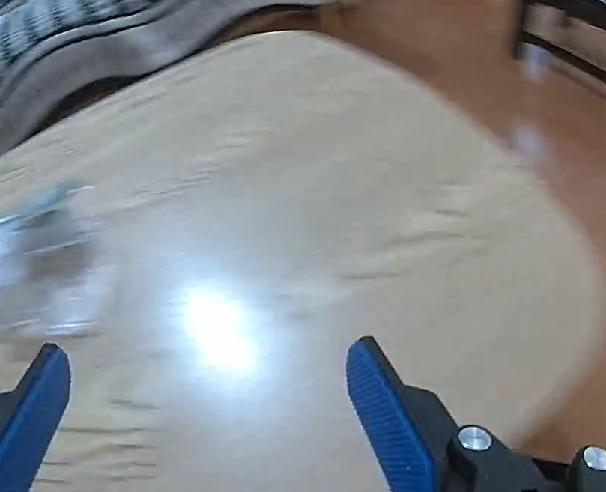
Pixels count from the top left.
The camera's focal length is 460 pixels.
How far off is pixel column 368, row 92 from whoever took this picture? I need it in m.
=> About 0.419 m.
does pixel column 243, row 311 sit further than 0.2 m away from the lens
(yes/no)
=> Yes
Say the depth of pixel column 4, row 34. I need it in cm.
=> That's 73.6 cm.
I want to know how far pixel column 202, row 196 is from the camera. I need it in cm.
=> Around 36.9 cm.
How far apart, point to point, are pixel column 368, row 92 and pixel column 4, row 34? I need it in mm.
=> 800 mm
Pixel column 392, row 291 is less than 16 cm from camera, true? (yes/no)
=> No
